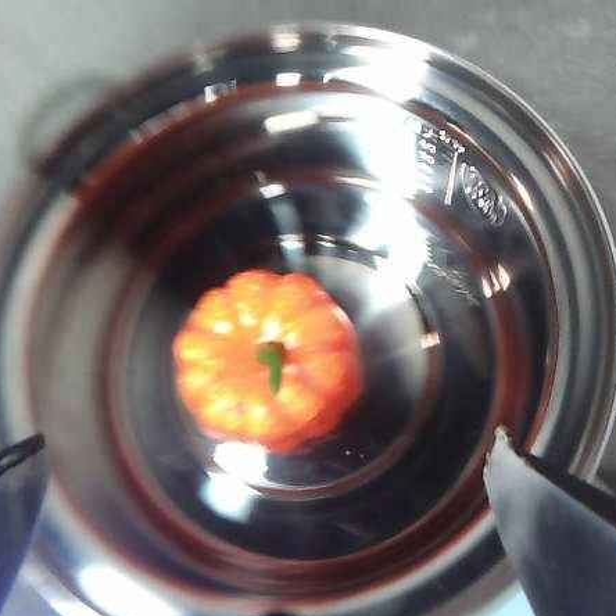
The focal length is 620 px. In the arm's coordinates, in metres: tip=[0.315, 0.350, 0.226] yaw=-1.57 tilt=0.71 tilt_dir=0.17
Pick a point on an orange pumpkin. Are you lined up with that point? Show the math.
Orange pumpkin: pixel (267, 346)
Going straight down, the gripper lands at: (319, 502)
Error right in the picture ≈ -0.015 m
Error up in the picture ≈ 0.055 m
Picture right, in the arm's axes = (cos(yaw), sin(yaw)) = (cos(-1.57), sin(-1.57)) = (0.001, -1.000)
Picture up, in the arm's axes = (-sin(yaw), cos(yaw)) = (1.000, 0.001)
Move = error right × picture right + error up × picture up = -0.015 × (0.001, -1.000) + 0.055 × (1.000, 0.001) = (0.055, 0.015) m
Goal = tip + move = (0.315, 0.350) + (0.055, 0.015) = (0.370, 0.365) m
Length of the move = √(0.055² + 0.015²) = 0.057 m
Lined up (within 0.02 m)? 0.057 ≥ 0.02, so no
